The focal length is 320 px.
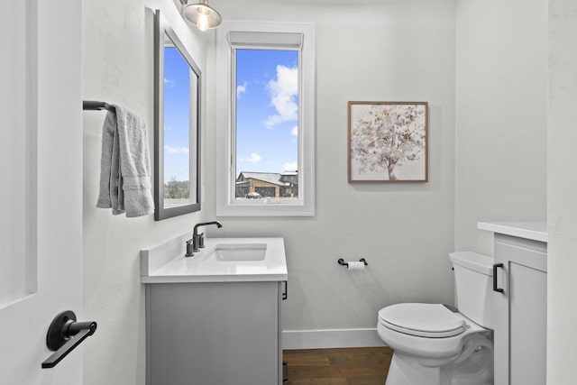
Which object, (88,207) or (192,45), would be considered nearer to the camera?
(88,207)

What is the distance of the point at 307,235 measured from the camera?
7.55 ft

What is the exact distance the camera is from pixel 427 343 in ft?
5.19

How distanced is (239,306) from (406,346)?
91 centimetres

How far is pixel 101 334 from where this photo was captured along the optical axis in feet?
3.31

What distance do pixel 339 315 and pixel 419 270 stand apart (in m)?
0.67

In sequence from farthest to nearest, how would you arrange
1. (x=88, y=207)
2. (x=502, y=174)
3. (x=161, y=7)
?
(x=502, y=174) > (x=161, y=7) > (x=88, y=207)

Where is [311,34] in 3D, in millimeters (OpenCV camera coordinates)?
(164, -1124, 2285)

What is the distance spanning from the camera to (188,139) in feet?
6.26

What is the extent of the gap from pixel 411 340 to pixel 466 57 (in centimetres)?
191

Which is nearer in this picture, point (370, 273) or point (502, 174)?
point (502, 174)

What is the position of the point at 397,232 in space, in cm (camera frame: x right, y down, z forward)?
(79, 29, 235)

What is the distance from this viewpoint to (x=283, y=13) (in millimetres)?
2293

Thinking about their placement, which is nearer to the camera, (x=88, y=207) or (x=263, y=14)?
(x=88, y=207)

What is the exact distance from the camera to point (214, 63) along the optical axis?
2.27m

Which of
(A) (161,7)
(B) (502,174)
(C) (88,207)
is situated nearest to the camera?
(C) (88,207)

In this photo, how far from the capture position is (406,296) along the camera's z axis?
2.34m

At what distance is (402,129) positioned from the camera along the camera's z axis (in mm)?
2334

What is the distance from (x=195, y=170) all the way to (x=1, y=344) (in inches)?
65.2

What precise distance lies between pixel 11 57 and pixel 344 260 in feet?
7.05

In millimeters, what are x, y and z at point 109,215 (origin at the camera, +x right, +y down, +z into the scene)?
(-586, 77, 1050)

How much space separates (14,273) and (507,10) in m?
2.50

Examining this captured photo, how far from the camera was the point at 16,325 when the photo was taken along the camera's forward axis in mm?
442
